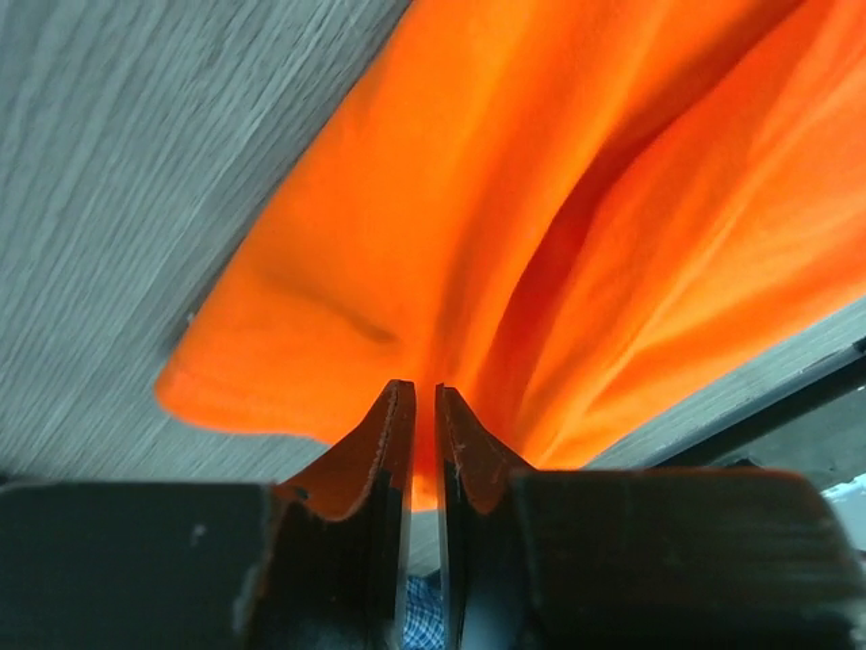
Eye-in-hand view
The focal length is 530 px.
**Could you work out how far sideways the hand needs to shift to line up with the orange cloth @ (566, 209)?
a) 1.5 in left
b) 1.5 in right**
b

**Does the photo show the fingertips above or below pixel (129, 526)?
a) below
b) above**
b

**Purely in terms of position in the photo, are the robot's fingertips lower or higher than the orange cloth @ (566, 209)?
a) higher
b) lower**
b

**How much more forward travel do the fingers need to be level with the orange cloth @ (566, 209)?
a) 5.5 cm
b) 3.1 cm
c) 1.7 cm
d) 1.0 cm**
b

